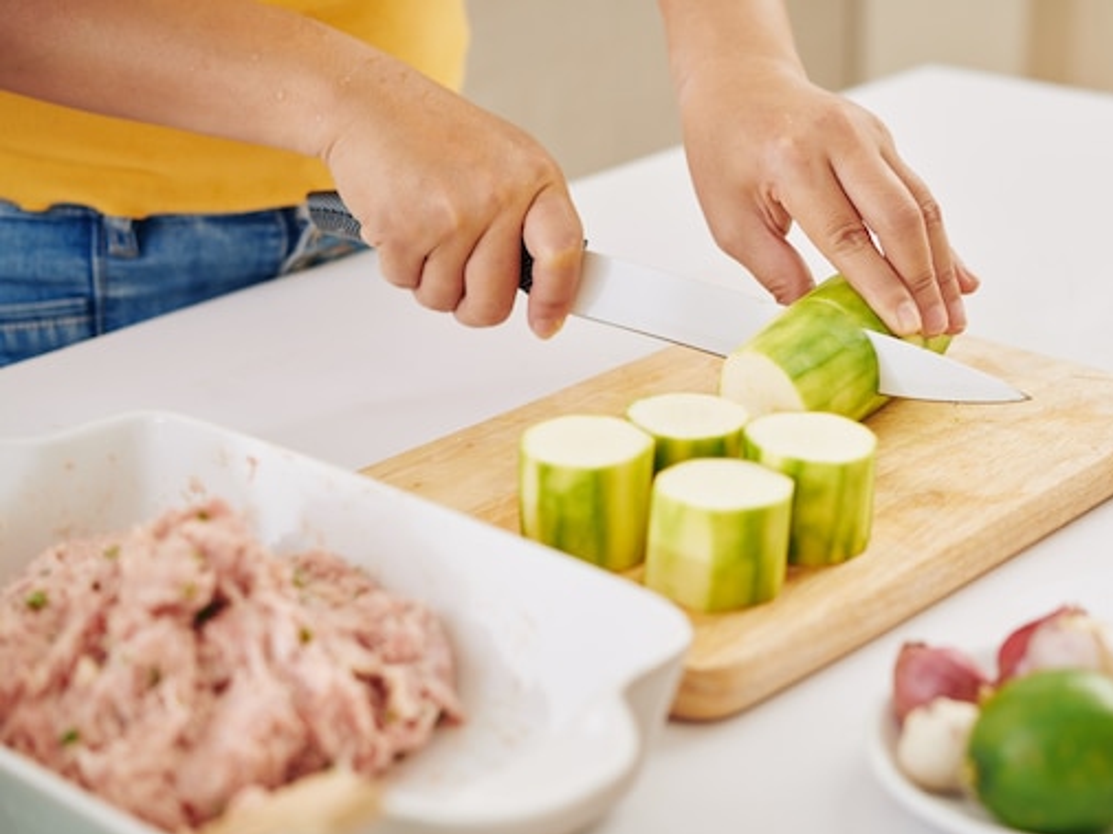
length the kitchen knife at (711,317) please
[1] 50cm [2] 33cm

[2]

